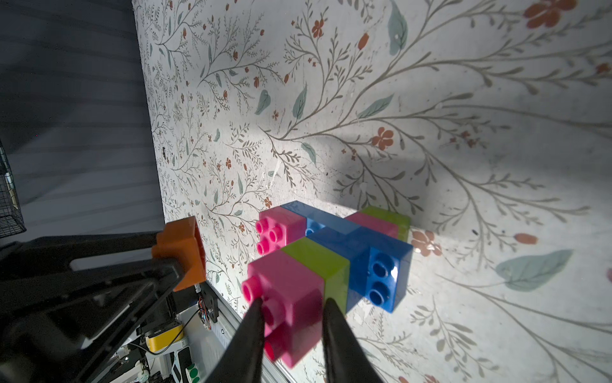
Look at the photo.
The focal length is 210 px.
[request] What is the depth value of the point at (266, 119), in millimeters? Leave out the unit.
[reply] 252
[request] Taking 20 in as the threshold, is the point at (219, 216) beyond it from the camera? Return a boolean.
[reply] false
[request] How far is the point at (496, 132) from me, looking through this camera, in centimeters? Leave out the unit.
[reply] 11.7
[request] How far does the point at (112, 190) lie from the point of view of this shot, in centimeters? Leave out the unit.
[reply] 62.3
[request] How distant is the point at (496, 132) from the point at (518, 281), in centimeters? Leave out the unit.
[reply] 7.9
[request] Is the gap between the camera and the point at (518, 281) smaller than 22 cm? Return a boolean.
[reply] true
